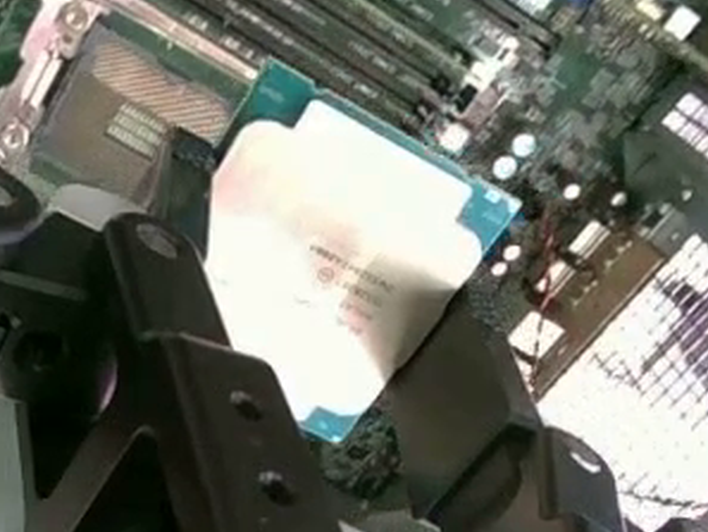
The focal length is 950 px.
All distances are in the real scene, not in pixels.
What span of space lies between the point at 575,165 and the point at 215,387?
27.3 cm

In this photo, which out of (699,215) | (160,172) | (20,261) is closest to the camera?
(20,261)

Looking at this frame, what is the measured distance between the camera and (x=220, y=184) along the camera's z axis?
0.461 feet

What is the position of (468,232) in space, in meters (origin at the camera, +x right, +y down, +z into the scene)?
(0.017, -0.005, 0.149)

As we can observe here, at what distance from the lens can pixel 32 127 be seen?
0.310 meters

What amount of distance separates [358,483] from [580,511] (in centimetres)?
29.3

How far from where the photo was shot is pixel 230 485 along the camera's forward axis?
76mm

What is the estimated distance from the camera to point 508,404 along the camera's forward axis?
5.22 inches

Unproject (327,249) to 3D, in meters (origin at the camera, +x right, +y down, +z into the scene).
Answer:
(-0.004, -0.003, 0.149)

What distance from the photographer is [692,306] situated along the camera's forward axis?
1.284ft

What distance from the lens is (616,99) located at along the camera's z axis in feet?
1.093

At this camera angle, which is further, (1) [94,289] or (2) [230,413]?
(1) [94,289]

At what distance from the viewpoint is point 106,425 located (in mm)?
95

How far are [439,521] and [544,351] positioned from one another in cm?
21.8

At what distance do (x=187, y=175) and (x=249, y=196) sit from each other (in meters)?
0.010

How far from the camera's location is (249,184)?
14.1 cm

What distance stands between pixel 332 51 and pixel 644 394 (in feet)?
0.661

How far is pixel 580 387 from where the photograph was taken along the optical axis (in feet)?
1.323

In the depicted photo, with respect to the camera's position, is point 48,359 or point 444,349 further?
point 444,349

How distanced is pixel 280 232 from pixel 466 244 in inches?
1.13

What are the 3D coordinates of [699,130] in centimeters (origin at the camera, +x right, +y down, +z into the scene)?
(10.4, -4.1, 30.5)

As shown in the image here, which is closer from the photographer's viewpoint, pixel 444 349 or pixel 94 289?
pixel 94 289

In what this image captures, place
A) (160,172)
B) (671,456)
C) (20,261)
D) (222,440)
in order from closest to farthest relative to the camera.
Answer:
(222,440) → (20,261) → (160,172) → (671,456)
